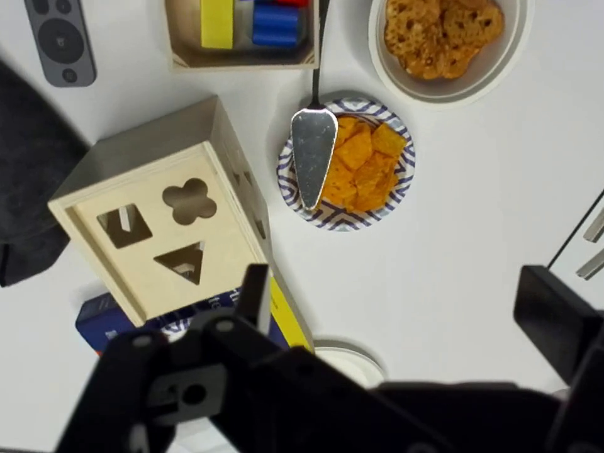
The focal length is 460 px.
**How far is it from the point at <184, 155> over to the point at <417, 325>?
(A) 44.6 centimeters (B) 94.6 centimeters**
A

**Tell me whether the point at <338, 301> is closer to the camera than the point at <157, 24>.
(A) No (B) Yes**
A

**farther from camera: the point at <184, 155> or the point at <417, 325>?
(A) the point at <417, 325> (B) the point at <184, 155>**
A

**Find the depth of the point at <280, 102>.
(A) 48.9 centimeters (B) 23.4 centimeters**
A

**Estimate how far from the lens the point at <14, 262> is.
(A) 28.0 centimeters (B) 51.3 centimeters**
B

